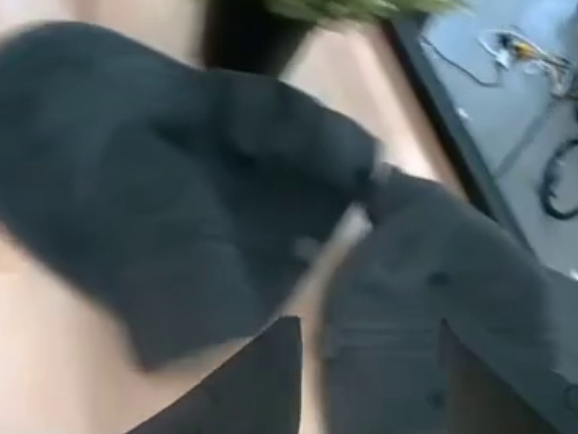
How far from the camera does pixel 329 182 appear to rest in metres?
0.304

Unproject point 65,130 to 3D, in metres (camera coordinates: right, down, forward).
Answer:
(-0.108, -0.042, 0.266)

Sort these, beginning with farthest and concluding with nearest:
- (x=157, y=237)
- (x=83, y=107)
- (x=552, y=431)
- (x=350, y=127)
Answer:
1. (x=350, y=127)
2. (x=83, y=107)
3. (x=157, y=237)
4. (x=552, y=431)

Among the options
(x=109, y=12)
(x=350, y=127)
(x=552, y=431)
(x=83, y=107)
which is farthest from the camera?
(x=109, y=12)

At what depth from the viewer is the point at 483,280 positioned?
0.269 m

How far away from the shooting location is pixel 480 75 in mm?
2119

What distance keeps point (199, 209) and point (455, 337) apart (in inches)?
6.78

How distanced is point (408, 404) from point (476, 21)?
8.120 feet

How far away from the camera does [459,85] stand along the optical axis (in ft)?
6.648

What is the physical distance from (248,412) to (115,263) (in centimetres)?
19.8

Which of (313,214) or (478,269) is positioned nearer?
(478,269)

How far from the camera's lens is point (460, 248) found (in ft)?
0.886

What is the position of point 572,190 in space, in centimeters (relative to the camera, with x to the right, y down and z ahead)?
(105.9, -10.1, 188.9)

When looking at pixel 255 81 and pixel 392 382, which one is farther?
pixel 255 81

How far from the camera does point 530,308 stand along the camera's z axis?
0.263 metres

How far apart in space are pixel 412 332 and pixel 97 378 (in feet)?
0.505

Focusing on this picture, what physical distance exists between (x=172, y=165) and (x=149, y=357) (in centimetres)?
9.1

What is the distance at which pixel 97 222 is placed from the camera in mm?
253

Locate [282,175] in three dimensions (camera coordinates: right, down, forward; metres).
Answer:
(-0.003, -0.023, 0.299)

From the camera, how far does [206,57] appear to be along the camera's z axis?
366mm

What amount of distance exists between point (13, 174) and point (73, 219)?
1.50 inches

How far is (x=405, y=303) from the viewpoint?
27.0 centimetres

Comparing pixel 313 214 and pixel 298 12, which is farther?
pixel 313 214
